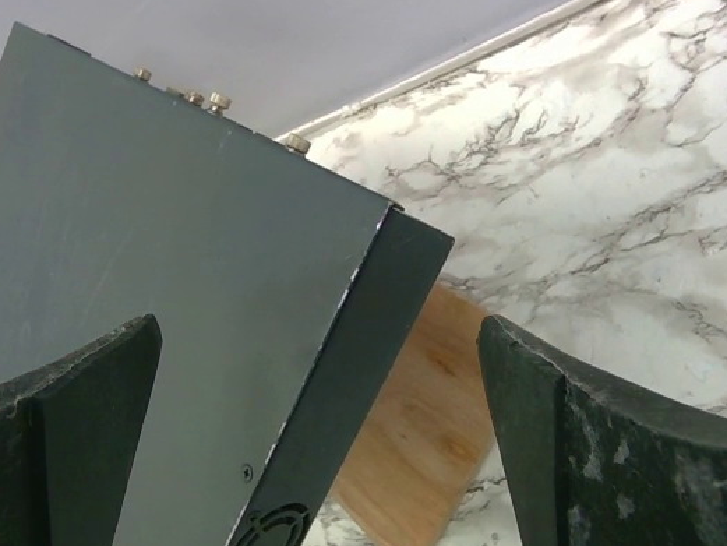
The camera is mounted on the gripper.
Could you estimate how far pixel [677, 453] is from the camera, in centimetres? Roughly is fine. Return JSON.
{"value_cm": 6}
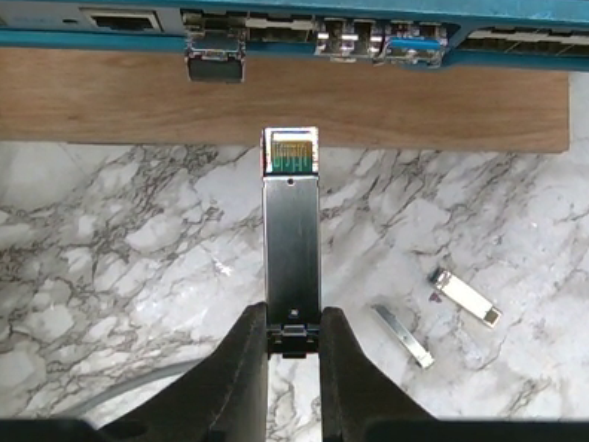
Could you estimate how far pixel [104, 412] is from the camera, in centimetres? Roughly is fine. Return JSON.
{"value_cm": 40}
